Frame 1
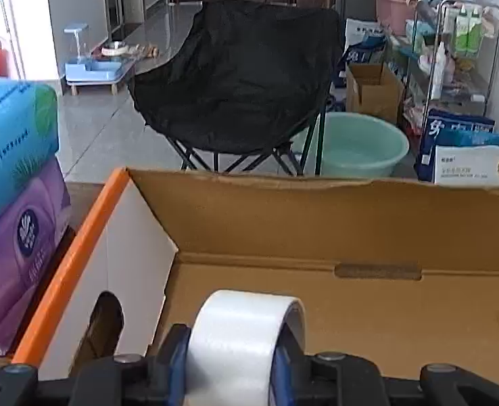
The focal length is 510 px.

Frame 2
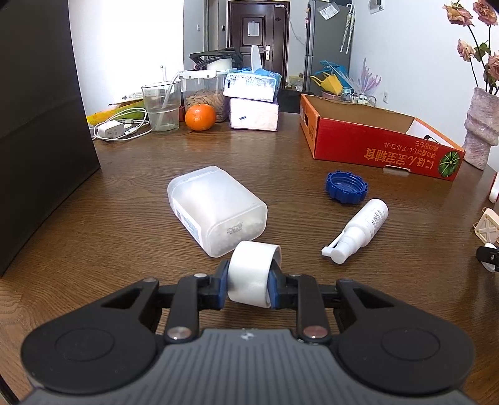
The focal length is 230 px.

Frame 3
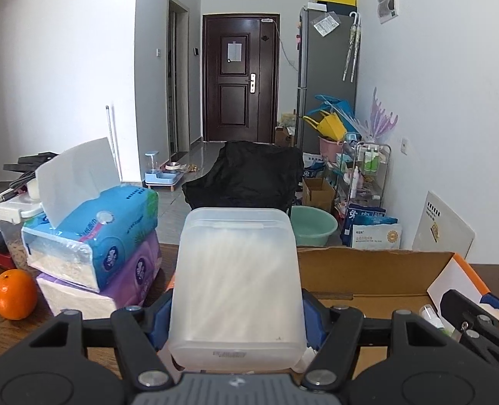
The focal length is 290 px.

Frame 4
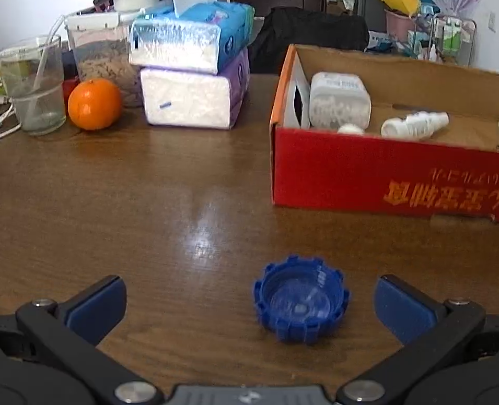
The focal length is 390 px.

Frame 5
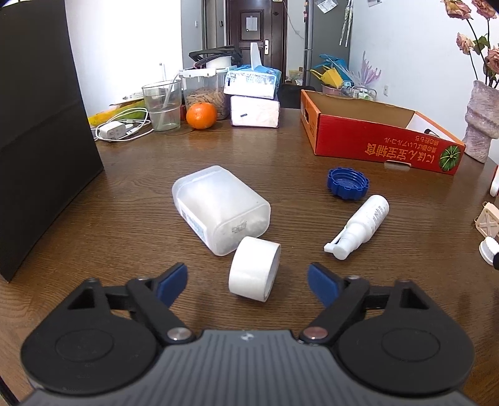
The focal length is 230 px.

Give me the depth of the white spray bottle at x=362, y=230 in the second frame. 0.19 m
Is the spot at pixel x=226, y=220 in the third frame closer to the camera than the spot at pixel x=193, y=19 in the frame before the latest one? Yes
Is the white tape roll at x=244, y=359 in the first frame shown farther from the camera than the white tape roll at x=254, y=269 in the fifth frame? No
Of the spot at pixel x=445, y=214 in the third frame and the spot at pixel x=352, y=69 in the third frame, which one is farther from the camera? The spot at pixel x=352, y=69 in the third frame
